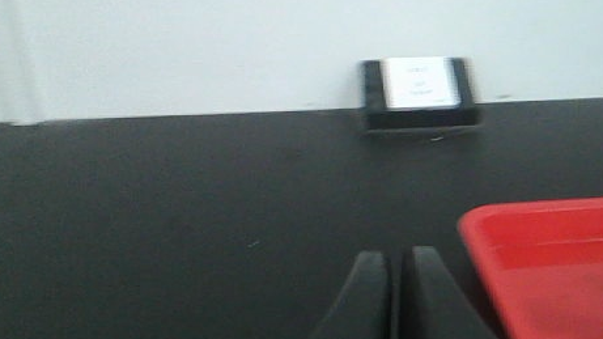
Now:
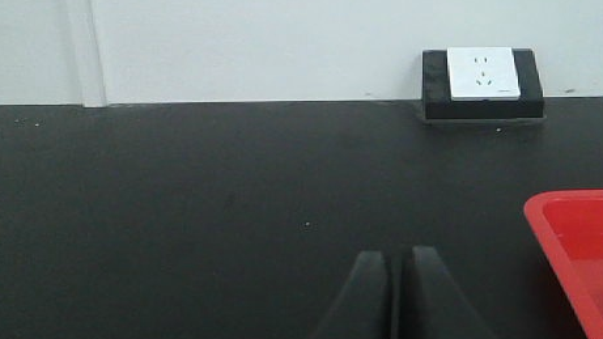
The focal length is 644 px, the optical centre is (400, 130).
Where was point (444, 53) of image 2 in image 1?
[381, 63]
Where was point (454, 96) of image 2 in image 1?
[392, 106]
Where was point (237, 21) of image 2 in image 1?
[172, 34]
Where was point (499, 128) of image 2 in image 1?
[436, 137]
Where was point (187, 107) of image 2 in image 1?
[123, 123]
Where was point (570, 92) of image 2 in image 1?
[505, 97]
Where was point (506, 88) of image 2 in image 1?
[441, 97]
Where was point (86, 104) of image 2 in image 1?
[18, 122]
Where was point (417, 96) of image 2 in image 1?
[358, 105]
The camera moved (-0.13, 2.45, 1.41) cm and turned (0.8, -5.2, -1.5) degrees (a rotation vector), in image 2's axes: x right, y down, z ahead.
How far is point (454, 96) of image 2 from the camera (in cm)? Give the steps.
Match in image 1: (392, 106)
Lens distortion: small
Corrected for the turn = (392, 106) rotated by (-0.8, 5.2, 1.5) degrees = (451, 116)
Shift in y = 116 − 96 = 20 px
Pixels from centre = 116 − 130 = -14 px
Depth = (focal length × move down − pixels from centre × move ahead) ÷ shift = (644 × 2.45 − (-14) × 1.41) ÷ 20 = (1577.8 − (-19.74)) ÷ 20 = 1597.54 ÷ 20 = 79.9 cm
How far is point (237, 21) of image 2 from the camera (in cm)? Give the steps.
Match in image 1: (172, 34)
Lens distortion: small
Corrected for the turn = (172, 34) rotated by (-0.8, 5.2, 1.5) degrees = (239, 41)
Shift in y = 41 − 21 = 20 px
Pixels from centre = 41 − 130 = -89 px
Depth = (focal length × move down − pixels from centre × move ahead) ÷ shift = (644 × 2.45 − (-89) × 1.41) ÷ 20 = (1577.8 − (-125.49)) ÷ 20 = 1703.29 ÷ 20 = 85.2 cm
